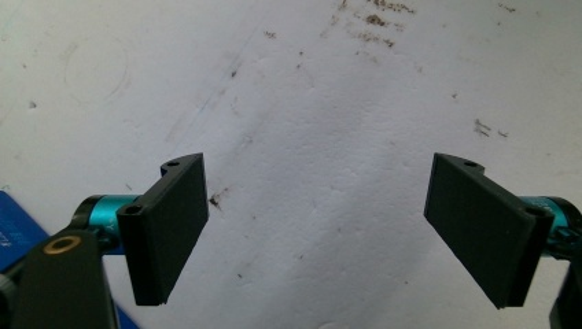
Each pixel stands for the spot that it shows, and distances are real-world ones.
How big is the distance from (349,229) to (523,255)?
0.302ft

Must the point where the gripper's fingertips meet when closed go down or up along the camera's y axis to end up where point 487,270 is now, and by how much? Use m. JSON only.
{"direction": "down", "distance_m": 0.019}

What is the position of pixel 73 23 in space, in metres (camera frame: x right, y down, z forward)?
(-0.155, -0.100, 0.210)

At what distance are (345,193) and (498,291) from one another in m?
0.09

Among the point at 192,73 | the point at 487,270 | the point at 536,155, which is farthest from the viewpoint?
the point at 192,73

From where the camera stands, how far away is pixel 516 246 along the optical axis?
6.4 cm

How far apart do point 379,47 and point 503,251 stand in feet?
0.42

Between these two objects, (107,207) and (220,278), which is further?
(220,278)

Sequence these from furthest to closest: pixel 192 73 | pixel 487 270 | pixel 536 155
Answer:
pixel 192 73 > pixel 536 155 > pixel 487 270

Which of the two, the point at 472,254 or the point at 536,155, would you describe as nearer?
the point at 472,254

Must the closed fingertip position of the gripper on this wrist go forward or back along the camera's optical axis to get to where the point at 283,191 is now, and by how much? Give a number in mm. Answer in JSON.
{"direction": "forward", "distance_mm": 48}

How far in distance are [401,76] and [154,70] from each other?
15.1 centimetres

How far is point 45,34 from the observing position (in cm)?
21.4

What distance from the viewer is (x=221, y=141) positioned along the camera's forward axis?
17.3 cm

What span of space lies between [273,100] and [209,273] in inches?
4.04

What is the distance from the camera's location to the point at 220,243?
0.16 metres

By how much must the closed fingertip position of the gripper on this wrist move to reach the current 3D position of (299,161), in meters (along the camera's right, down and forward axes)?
(-0.005, -0.009, 0.049)

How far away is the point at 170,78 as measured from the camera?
0.613 ft

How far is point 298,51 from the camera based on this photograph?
0.17 metres

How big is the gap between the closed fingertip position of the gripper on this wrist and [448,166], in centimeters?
4.5

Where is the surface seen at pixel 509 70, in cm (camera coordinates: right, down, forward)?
(11.0, -4.7, 14.9)

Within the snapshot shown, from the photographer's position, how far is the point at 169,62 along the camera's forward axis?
0.621 feet

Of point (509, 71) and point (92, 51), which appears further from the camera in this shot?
point (92, 51)

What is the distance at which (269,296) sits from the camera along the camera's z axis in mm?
154

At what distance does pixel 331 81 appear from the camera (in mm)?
166

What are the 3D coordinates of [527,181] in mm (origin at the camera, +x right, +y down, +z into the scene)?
(112, 8, 140)

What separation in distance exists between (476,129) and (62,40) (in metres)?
0.27
